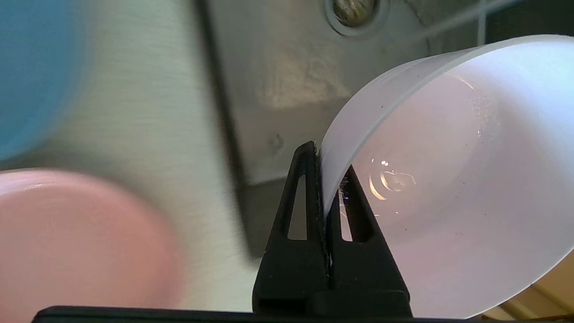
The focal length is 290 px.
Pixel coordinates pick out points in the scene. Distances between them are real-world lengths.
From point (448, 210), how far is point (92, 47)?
0.29 m

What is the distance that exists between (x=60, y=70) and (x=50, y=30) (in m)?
0.03

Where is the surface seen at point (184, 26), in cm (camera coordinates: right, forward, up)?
(-8.4, 23.4, 11.4)

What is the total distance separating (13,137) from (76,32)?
94 mm

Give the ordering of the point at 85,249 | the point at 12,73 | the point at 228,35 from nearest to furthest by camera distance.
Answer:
1. the point at 12,73
2. the point at 85,249
3. the point at 228,35

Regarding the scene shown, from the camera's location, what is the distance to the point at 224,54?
45.9 centimetres

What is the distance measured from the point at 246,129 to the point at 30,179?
0.31 metres

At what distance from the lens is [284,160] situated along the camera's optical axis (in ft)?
1.71

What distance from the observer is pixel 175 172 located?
276mm

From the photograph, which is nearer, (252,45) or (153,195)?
(153,195)

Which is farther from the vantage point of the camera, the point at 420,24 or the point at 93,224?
the point at 420,24

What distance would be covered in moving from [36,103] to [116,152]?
64 mm

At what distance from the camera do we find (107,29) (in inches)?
8.72

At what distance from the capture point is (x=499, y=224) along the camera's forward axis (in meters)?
0.17

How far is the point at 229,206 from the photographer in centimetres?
29.8

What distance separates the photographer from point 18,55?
0.21m

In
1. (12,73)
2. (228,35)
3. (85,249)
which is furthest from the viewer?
(228,35)

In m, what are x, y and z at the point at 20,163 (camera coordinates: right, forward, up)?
(-0.218, 0.231, 0.002)

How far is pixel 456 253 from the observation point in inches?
6.97

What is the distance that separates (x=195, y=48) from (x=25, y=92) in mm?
130

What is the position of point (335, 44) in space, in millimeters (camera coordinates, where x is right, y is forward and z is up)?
(84, 497, 212)

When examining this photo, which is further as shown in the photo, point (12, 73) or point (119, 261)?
point (119, 261)

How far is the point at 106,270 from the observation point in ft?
0.89
